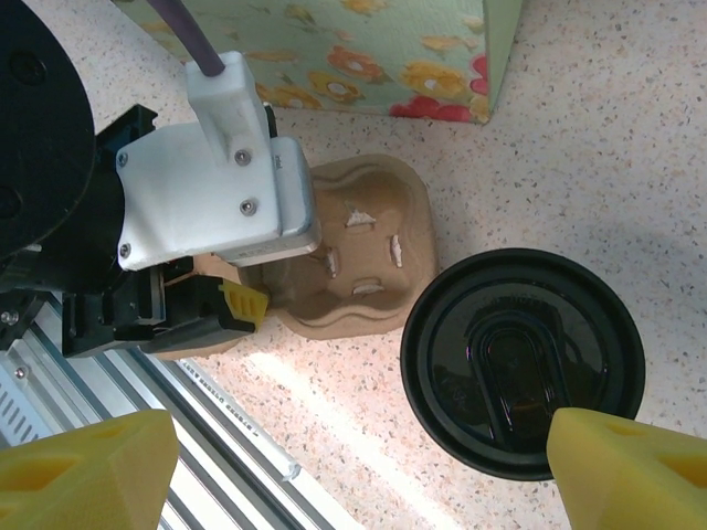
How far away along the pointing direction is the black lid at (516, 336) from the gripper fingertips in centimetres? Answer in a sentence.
Only counting the approach direction, the black lid at (516, 336) is forward of the fingertip plane by 6.3 centimetres.
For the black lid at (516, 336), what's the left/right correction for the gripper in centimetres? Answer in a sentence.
The TCP must translate sideways to align with the black lid at (516, 336), by 5.7 centimetres right.
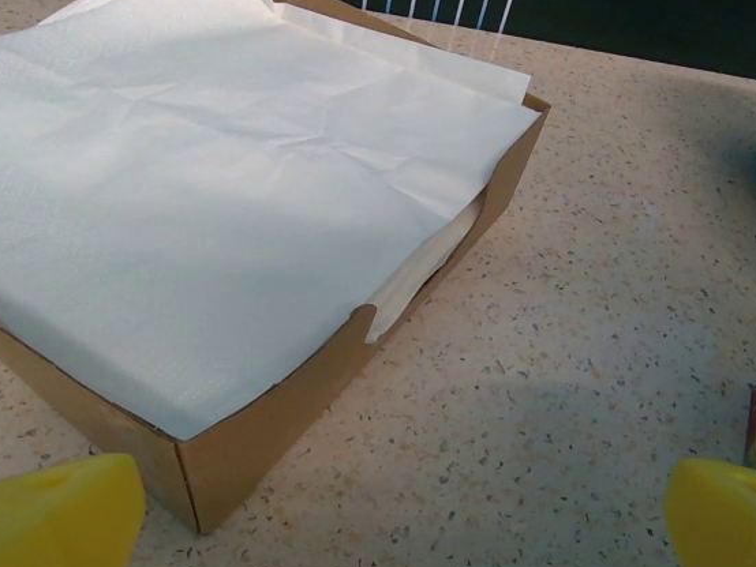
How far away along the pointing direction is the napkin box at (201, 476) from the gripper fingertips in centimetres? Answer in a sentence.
Only counting the approach direction, the napkin box at (201, 476) is forward of the fingertip plane by 2.0 centimetres.
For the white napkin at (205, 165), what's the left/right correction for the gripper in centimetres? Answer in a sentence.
The TCP must translate sideways to align with the white napkin at (205, 165), by 6.9 centimetres left.
